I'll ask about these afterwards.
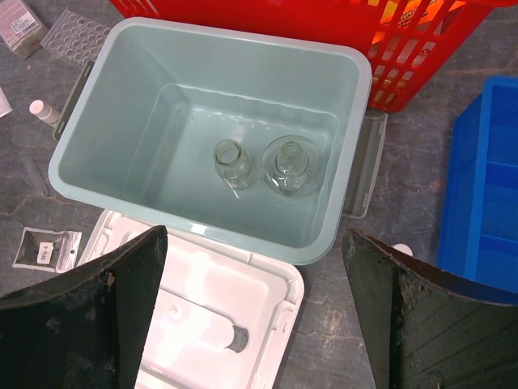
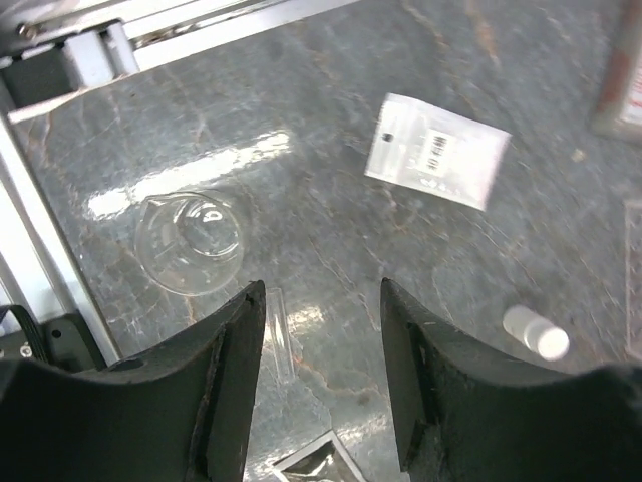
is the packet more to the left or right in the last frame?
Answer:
right
